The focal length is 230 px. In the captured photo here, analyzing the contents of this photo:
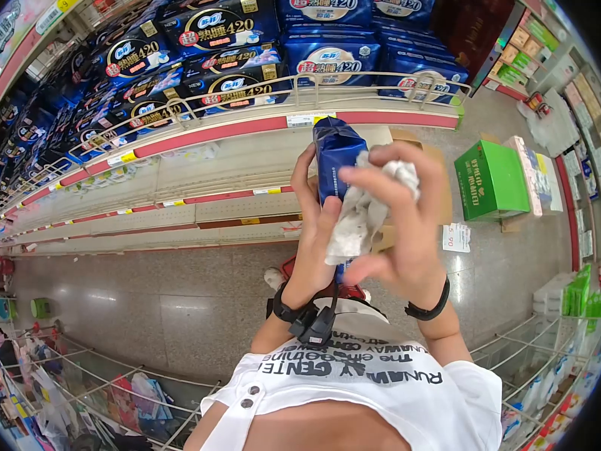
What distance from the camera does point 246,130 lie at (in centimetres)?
33.9

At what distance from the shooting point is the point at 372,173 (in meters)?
0.134

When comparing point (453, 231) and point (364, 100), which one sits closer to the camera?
point (364, 100)

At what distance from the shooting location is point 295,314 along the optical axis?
0.254 metres

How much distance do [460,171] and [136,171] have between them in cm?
195.5

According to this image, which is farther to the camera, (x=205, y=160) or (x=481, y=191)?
(x=481, y=191)

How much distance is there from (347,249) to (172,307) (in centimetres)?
152.9

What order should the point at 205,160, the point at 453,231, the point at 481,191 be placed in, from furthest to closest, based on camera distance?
the point at 453,231 > the point at 481,191 > the point at 205,160

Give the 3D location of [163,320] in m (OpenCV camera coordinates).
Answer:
(-0.927, 0.659, 1.275)

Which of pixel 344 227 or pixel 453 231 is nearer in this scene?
pixel 344 227

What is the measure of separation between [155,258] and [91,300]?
2.711 ft

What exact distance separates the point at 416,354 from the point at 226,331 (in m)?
1.380

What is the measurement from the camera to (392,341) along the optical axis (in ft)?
0.934

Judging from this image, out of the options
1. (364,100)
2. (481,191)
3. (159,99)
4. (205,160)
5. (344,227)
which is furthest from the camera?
(481,191)

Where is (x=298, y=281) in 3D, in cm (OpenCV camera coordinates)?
(-0.2, 5.7, 23.4)

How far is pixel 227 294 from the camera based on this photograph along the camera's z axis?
1.382 metres

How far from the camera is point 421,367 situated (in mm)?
215

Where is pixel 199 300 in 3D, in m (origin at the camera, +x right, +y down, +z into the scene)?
(-0.650, 0.493, 1.348)

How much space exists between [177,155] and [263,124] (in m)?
0.459

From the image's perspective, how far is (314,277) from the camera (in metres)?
0.223

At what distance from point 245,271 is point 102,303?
1263mm

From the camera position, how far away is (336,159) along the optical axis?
0.162m

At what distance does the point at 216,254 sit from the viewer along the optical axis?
55.20 inches
